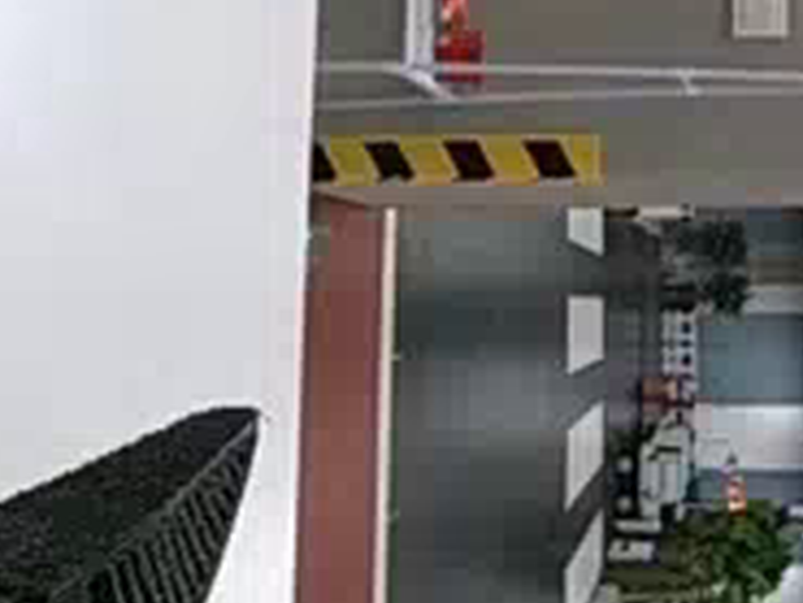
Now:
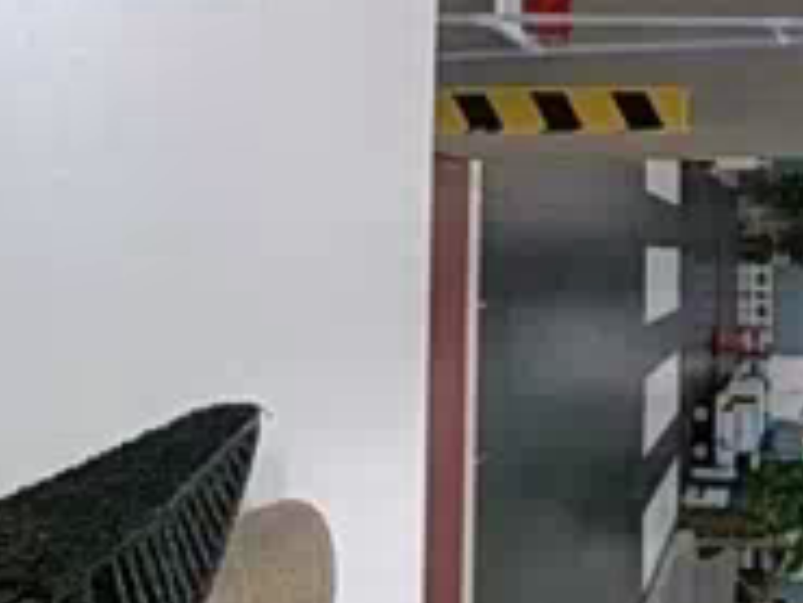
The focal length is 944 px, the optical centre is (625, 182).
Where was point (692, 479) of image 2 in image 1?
[616, 532]
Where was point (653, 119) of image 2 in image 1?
[565, 168]
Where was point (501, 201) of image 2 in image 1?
[414, 252]
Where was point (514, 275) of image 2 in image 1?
[430, 326]
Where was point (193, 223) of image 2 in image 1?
[31, 266]
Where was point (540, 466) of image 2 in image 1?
[457, 522]
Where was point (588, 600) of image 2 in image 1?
out of view
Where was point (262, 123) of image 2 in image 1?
[114, 166]
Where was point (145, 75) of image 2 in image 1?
out of view
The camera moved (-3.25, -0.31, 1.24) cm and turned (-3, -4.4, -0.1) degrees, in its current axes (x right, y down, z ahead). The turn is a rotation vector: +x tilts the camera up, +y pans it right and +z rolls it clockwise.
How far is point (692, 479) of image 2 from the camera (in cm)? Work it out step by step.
Same point in image 1: (616, 532)
Lens distortion: small
Without the rotation = (616, 532) rotated by (3, 4.4, 0.1) degrees = (688, 478)
Parallax in x = 688 - 692 = -4 px, too small to triangulate
Depth by eye: about 918.0 cm
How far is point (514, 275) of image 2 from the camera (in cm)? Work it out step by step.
Same point in image 1: (430, 326)
Lens distortion: small
Without the rotation = (430, 326) rotated by (3, 4.4, 0.1) degrees = (505, 274)
Parallax in x = 505 - 514 = -9 px, too small to triangulate
Depth by eye: about 362.3 cm
